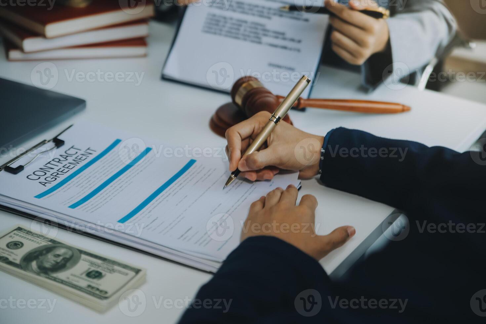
**Question:** Report the point-to-point distance between the clipboard seen at (211, 89) and the black pen seen at (325, 11).
**Answer:** Approx. 17.9 cm.

**Question:** Measure the brown book seen at (82, 51) to the gold pen seen at (273, 122), straight line.
**Answer:** Approx. 37.7 cm.

**Question:** Which one is less deep in the scene, the gold pen seen at (273, 122) or the brown book seen at (82, 51)?
**Answer:** The gold pen.

**Question:** how long is the black pen seen at (325, 11)
**Answer:** Approx. 13.7 cm.

**Question:** Estimate how far from the lens the black pen seen at (325, 11) is.
**Answer:** Approx. 86.4 cm.

